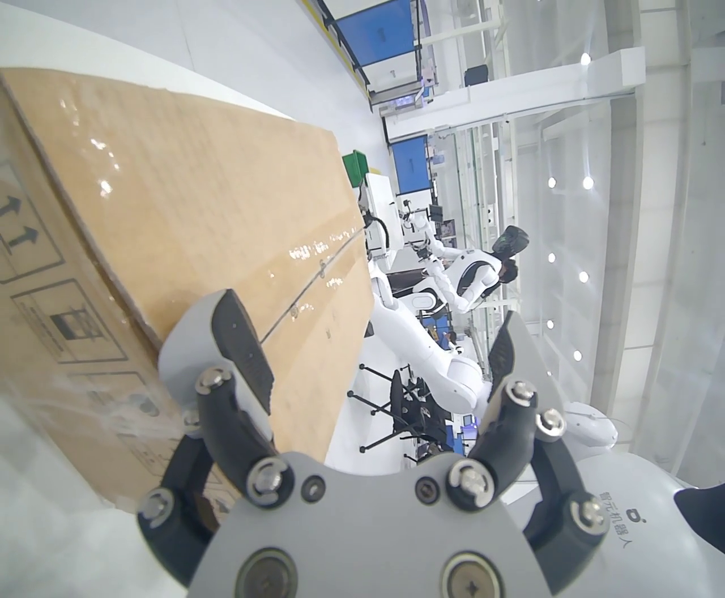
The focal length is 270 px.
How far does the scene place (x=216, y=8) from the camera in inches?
50.58

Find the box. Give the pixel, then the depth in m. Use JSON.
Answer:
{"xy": [187, 187], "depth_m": 0.114}

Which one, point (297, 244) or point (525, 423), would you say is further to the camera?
point (297, 244)

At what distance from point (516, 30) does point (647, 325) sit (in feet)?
17.85

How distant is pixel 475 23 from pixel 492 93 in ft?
4.22

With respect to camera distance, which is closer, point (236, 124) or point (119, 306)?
point (119, 306)

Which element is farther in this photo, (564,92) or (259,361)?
(564,92)

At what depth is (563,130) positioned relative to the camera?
4.71m

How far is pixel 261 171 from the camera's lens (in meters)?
0.17

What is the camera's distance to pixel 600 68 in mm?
3401

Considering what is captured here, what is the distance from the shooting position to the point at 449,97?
15.619 ft

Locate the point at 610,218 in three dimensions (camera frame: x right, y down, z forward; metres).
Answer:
(3.933, -1.326, 4.212)

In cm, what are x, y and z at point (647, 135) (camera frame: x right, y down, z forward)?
(371.0, -220.6, 323.9)

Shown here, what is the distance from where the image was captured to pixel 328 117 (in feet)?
9.06

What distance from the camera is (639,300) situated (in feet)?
13.01

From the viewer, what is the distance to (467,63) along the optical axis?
4.80 m

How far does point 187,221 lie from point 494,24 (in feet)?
21.79

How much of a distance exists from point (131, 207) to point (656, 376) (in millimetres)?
6339
